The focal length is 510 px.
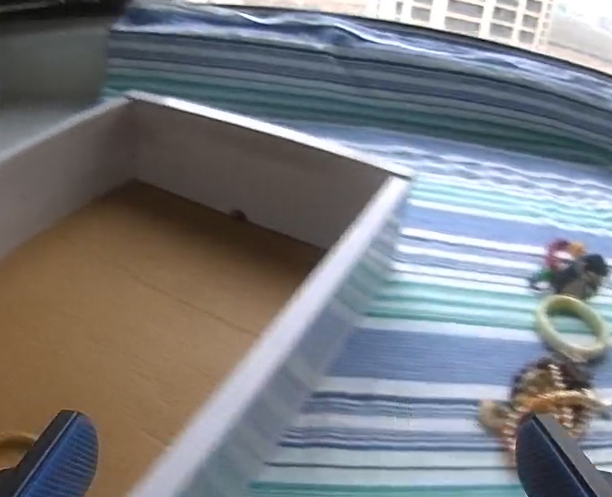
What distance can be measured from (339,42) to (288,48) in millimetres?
77

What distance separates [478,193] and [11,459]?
575 millimetres

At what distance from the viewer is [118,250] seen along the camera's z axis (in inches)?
17.37

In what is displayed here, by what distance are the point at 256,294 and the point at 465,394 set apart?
7.28 inches

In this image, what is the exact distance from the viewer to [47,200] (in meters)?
0.439

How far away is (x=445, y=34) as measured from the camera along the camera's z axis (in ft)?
2.621

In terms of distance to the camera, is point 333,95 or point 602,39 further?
point 602,39

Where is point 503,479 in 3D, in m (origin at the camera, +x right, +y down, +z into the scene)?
(0.133, 0.153, 0.296)

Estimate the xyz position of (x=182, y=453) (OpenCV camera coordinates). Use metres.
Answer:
(-0.050, 0.083, 0.189)

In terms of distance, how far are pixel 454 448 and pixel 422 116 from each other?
0.546m

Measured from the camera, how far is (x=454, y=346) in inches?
15.60

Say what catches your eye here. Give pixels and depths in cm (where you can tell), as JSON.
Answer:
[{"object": "long white box", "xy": [234, 385], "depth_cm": 22.2}, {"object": "yellow beaded bracelet", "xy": [1, 452]}]

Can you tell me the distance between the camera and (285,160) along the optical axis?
446mm

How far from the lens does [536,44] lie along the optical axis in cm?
84.6

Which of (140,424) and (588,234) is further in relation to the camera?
(588,234)

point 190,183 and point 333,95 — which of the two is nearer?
point 190,183

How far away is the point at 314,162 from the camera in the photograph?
43.3 centimetres

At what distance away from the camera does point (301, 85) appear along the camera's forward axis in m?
0.720
